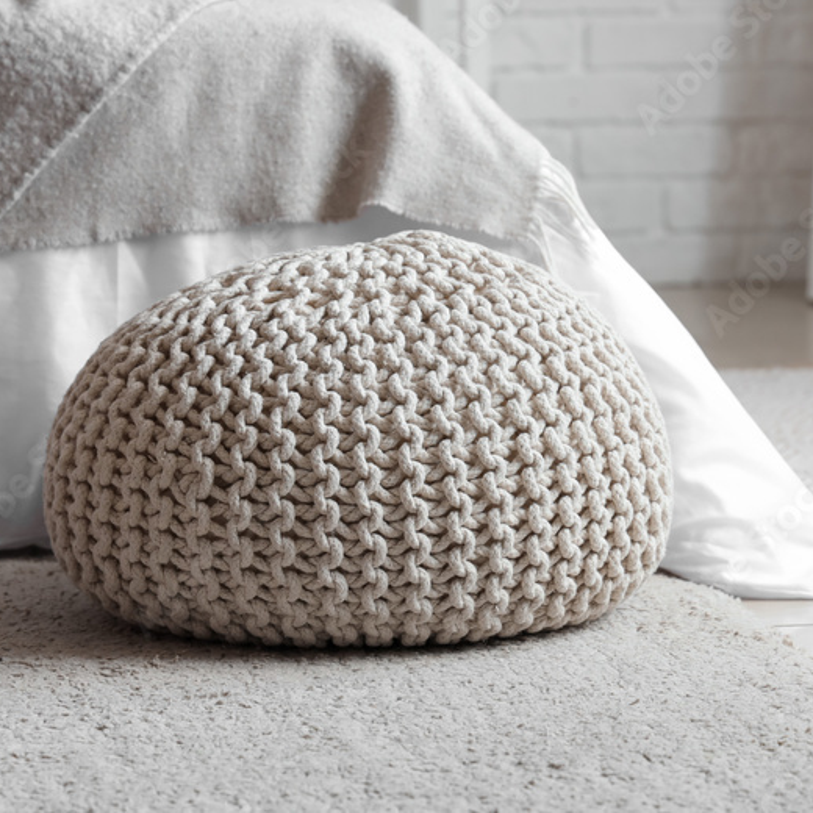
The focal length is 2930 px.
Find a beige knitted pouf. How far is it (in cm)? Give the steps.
Pixel: (360, 452)
Endpoints: (46, 466), (665, 443)
Size in pixels = √((665 − 46)² + (466 − 443)²) = 619 px
True size ≈ 52.4 cm
Distance = focal length × true size / size in pixels = 2930 × 52.4 / 619 = 248.0 cm
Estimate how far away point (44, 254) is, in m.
2.723
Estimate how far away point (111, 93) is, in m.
2.703
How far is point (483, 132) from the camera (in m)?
2.784
